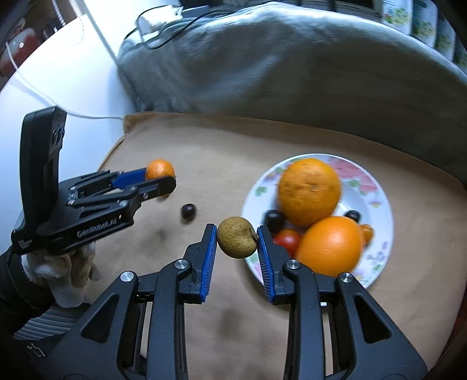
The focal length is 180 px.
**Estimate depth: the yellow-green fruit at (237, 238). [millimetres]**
111 mm

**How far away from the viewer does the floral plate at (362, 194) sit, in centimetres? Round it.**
18 cm

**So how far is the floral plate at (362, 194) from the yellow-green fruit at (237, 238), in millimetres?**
174 mm

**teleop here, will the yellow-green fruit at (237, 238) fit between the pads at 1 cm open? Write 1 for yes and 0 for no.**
0

